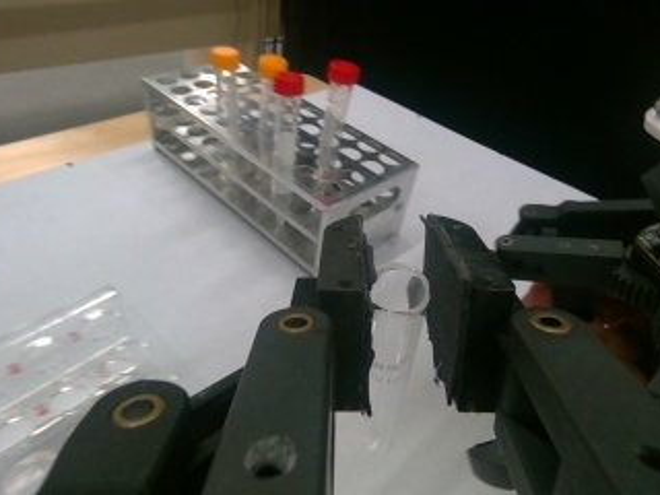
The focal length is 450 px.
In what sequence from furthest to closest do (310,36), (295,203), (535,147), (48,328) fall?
(310,36)
(535,147)
(295,203)
(48,328)

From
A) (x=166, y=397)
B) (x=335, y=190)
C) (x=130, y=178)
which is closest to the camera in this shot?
(x=166, y=397)

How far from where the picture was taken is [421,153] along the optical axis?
51.8cm

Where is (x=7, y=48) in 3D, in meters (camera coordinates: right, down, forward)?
(-0.914, -0.565, 1.300)

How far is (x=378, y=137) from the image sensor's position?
0.54m

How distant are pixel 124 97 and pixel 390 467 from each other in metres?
2.23

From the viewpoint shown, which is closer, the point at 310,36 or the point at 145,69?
the point at 310,36

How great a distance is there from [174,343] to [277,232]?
0.12m

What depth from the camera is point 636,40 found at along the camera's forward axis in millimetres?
839

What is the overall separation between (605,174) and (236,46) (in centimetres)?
138.5

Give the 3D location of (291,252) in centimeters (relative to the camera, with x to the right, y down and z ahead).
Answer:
(-2.9, 0.4, 34.7)

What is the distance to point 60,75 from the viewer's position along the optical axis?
2175 mm

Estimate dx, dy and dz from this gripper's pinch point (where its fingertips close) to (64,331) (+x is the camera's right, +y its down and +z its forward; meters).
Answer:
(-0.133, 0.035, 0.093)

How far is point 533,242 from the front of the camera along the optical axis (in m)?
0.19

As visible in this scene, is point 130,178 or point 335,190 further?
point 130,178

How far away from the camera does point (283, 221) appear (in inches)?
13.97

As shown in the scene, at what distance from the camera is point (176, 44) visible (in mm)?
1609

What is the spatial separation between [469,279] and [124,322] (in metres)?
0.18

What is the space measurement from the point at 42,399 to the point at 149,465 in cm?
16.4

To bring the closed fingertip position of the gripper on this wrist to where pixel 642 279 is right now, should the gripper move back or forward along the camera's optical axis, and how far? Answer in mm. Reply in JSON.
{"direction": "forward", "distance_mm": 55}

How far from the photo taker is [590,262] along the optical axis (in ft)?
0.57

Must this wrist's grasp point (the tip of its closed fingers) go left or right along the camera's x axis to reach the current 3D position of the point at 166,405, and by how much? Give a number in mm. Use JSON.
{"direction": "left", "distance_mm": 36}

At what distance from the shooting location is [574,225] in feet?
0.63

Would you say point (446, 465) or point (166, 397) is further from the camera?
point (446, 465)

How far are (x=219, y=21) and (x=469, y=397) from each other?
1845 millimetres

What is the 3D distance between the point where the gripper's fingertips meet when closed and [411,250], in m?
0.28

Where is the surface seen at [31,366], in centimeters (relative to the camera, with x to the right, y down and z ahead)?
(-12.4, 4.9, 19.0)
